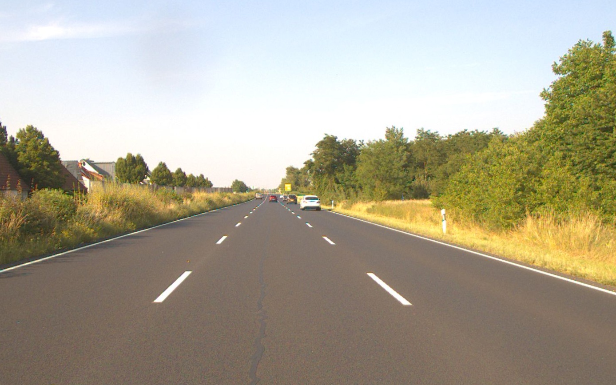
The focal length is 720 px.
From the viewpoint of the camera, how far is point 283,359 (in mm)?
6665

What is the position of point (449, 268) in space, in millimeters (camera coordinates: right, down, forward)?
(2965, 1533, 15142)

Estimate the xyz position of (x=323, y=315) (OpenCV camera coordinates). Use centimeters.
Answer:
(20, 148, 903)

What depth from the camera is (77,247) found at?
780 inches

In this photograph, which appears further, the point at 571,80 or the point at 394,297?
the point at 571,80

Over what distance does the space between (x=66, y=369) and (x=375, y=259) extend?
11.3 metres

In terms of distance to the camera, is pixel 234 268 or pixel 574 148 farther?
pixel 574 148

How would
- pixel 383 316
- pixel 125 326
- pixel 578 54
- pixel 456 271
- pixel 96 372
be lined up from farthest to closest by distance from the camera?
pixel 578 54 > pixel 456 271 > pixel 383 316 > pixel 125 326 > pixel 96 372

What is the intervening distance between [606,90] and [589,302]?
31.5 m

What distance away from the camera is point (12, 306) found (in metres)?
9.64

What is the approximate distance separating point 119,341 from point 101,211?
70.3 ft

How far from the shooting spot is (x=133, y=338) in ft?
24.7

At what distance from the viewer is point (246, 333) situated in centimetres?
791

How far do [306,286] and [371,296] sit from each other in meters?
1.65

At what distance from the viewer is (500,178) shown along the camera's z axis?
33.9m

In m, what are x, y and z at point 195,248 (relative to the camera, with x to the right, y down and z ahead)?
(-3.13, 1.48, 19.93)

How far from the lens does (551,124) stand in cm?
4309

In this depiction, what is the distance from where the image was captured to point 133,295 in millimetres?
10820

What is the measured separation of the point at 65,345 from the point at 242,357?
185cm

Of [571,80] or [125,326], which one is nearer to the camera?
[125,326]

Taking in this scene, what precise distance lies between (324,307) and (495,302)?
8.63 ft

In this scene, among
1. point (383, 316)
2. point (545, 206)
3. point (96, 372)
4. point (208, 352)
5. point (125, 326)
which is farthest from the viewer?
point (545, 206)

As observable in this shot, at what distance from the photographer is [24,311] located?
366 inches
